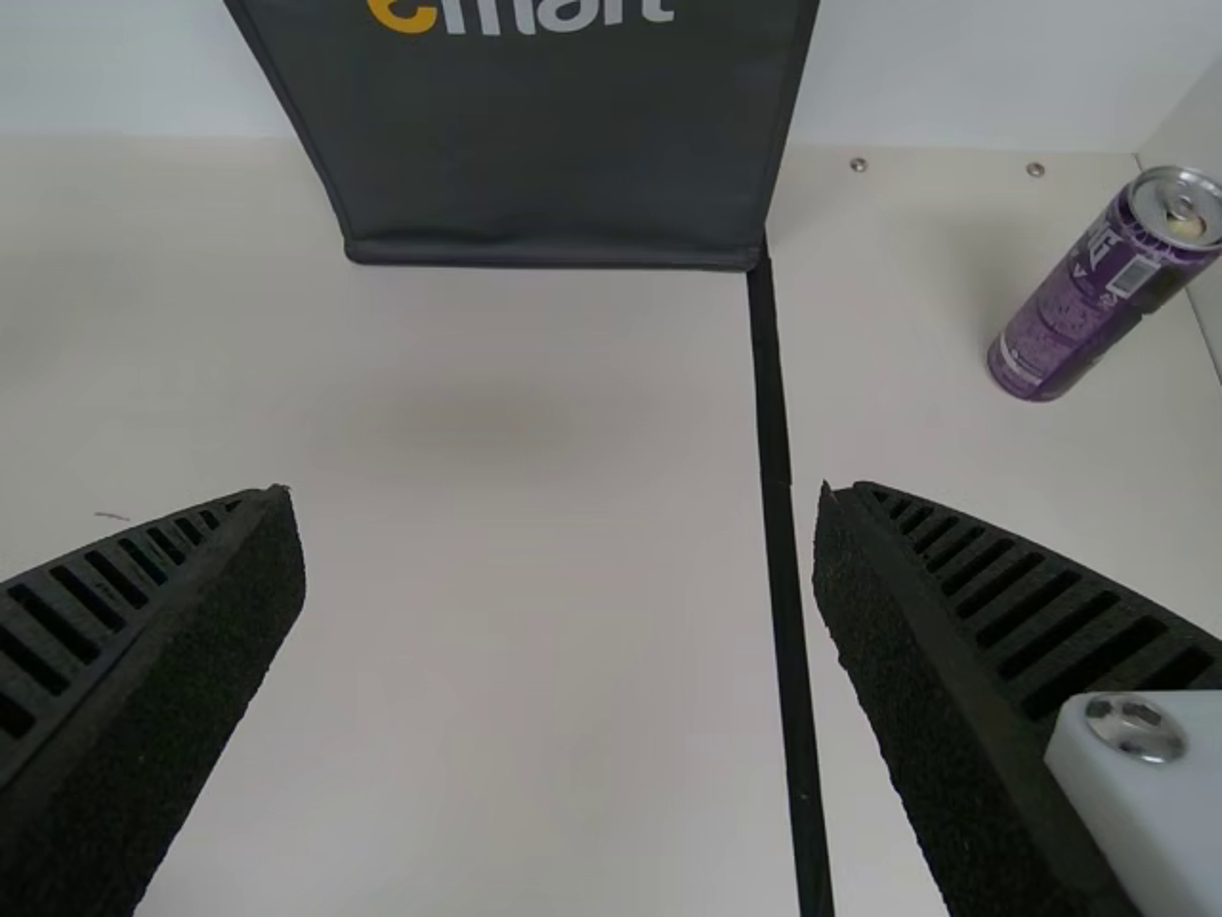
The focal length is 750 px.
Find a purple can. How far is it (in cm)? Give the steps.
Pixel: (1089, 308)
Edges: (1073, 247), (1142, 315)
Size in pixels = √((1142 − 1073)² + (315 − 247)²) = 97 px
Physical size ≈ 5.2 cm
Distance from the camera = focal length × physical size / size in pixels = 750 × 5.2 / 97 = 40.2 cm
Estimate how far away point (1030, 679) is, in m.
0.072
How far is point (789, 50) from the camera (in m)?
0.388
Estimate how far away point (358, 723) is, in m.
0.405
